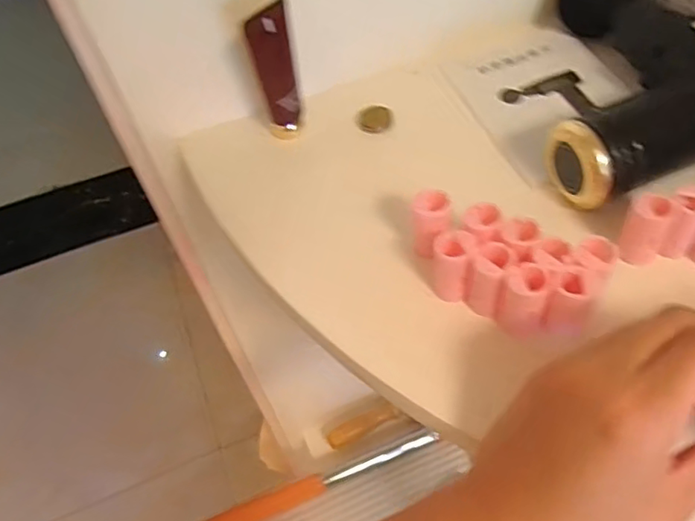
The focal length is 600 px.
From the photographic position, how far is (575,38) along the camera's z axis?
403mm

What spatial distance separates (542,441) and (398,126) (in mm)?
228

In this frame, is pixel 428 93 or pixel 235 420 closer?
pixel 428 93

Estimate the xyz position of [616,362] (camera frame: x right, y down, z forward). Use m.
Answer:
(0.093, 0.035, 0.202)

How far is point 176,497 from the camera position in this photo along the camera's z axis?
1.44 metres

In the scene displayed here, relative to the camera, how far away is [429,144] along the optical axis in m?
0.36

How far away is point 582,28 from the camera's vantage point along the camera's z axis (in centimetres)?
39.8

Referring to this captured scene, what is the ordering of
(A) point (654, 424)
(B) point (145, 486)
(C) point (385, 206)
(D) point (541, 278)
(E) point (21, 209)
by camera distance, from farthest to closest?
(E) point (21, 209) → (B) point (145, 486) → (C) point (385, 206) → (D) point (541, 278) → (A) point (654, 424)

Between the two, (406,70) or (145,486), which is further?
(145,486)

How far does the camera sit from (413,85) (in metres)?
0.40

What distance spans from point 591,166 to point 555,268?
66 mm

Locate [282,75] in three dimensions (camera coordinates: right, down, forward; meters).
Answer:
(-0.037, -0.106, 0.344)

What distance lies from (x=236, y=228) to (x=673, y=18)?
10.76 inches

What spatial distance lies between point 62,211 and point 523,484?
195.3 centimetres

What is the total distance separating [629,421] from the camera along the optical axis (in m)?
0.19

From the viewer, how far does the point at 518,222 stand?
277mm

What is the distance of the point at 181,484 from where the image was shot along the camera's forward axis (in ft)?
4.73

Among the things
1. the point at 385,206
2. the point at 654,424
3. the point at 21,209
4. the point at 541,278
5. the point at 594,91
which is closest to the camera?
the point at 654,424

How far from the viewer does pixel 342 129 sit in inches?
14.86

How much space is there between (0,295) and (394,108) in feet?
5.79

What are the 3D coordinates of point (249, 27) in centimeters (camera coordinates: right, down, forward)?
(-5.0, -12.1, 31.1)

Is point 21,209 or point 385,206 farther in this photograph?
point 21,209

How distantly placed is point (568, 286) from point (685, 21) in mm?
189
